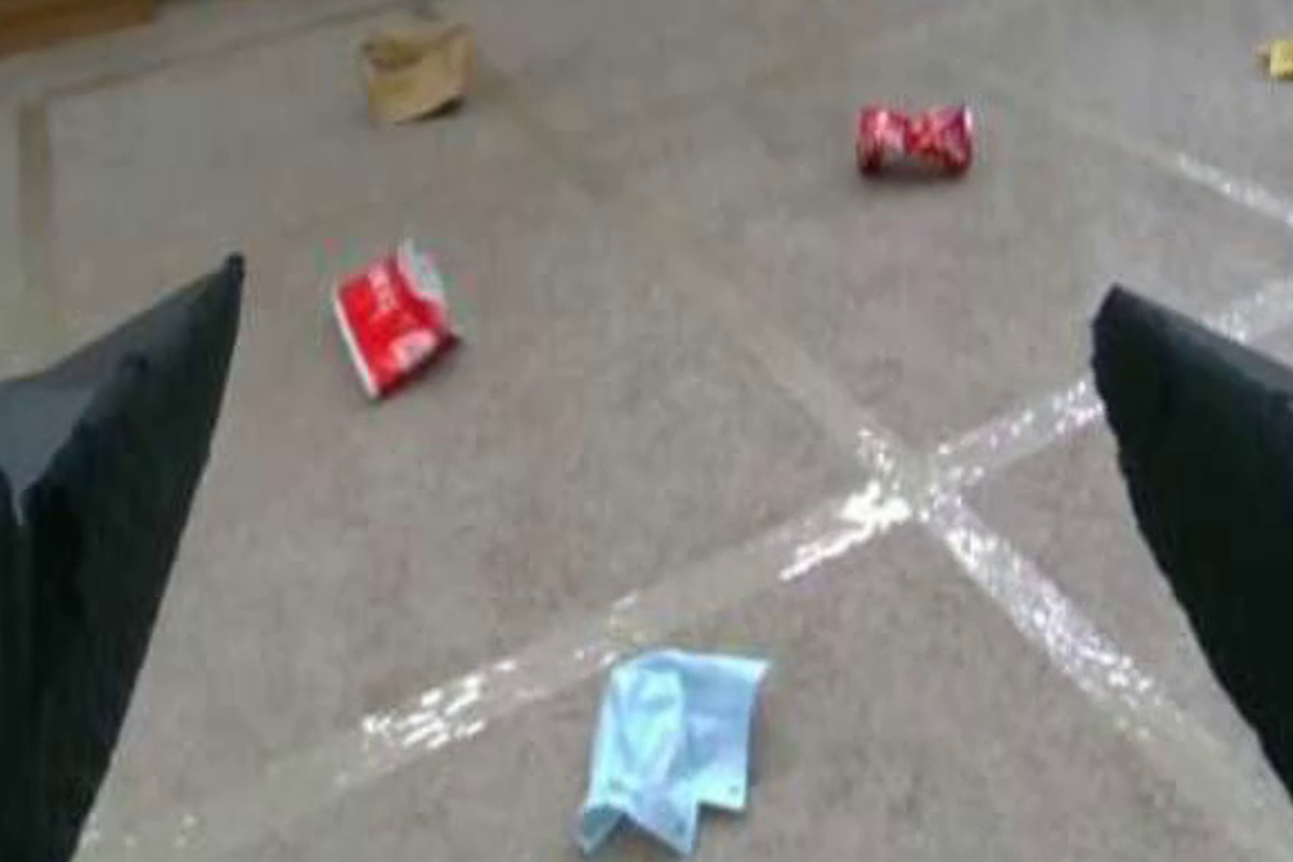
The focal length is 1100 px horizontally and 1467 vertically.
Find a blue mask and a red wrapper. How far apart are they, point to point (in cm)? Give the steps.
Blue mask: at (667, 748), depth ≈ 65.9 cm
Red wrapper: at (396, 324), depth ≈ 102.9 cm
Offset across the image ≈ 29.6 cm
Depth offset = 102.9 - 65.9 = 37.0 cm
Total distance = √(offset across the image² + depth offset²) = √(29.6² + 37.0²) = 47.4 cm
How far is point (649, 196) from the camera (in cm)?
125.6
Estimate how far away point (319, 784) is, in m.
0.683
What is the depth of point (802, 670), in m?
0.718
